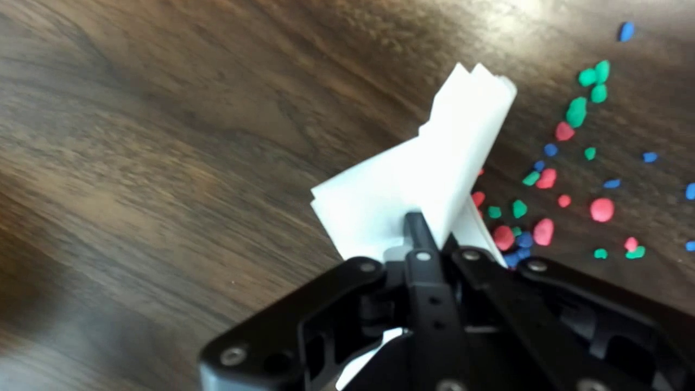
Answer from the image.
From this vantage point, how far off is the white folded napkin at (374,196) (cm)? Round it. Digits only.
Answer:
16
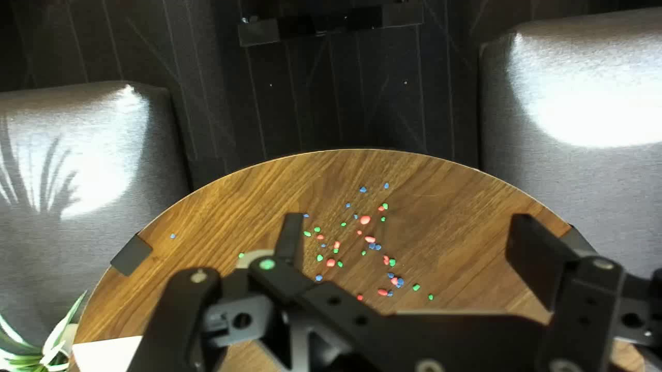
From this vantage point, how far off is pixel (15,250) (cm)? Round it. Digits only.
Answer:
110
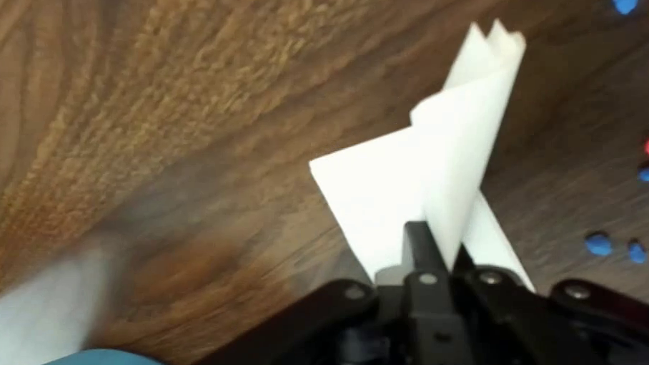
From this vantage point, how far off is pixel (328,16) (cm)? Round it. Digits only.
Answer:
17
